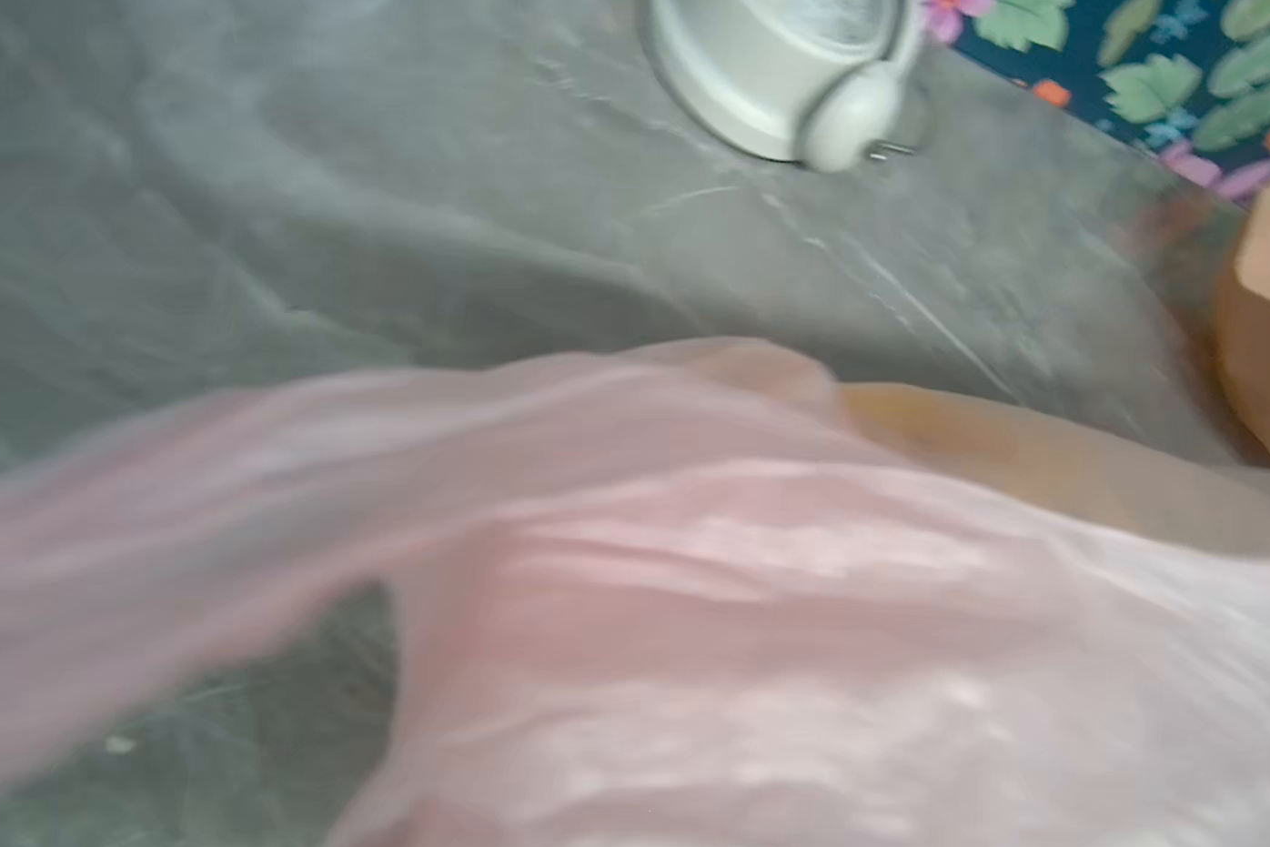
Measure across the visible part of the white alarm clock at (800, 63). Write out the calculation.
True span ≈ 12.8 cm
Edges: (655, 63), (913, 63)
Span in pixels = 913 - 655 = 258 px
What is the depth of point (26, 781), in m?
0.147
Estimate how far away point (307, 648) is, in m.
0.177
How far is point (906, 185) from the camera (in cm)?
35.1
